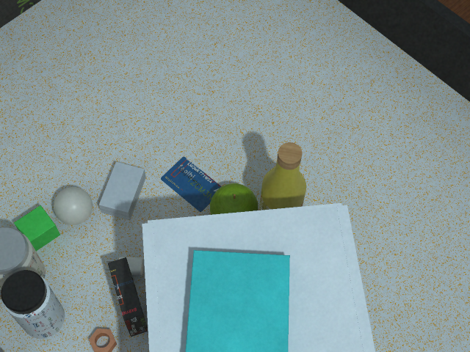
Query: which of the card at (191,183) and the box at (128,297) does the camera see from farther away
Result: the card
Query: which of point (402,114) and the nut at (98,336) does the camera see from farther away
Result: point (402,114)
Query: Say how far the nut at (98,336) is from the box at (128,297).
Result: 93 millimetres
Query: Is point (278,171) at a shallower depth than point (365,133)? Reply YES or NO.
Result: YES
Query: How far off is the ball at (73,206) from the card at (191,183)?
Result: 187 millimetres
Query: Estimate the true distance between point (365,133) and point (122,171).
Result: 393 millimetres
